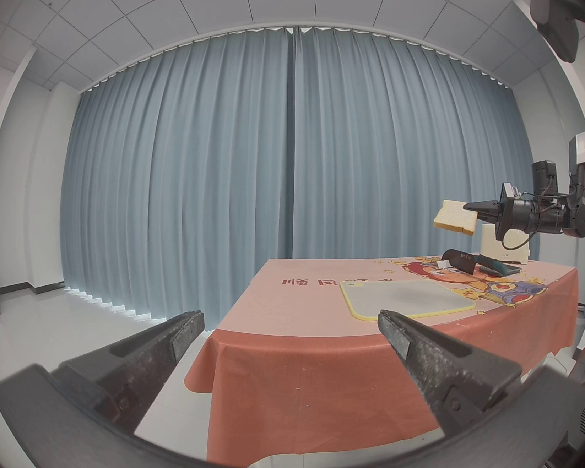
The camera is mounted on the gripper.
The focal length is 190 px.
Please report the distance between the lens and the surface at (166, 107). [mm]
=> 1248 millimeters.
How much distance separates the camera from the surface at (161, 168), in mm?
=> 1277 millimeters.
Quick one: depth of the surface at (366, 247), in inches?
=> 50.7 inches.
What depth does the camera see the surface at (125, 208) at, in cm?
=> 129.5 centimeters.
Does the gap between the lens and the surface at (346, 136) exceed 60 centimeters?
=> Yes.
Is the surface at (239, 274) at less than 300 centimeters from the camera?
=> Yes.
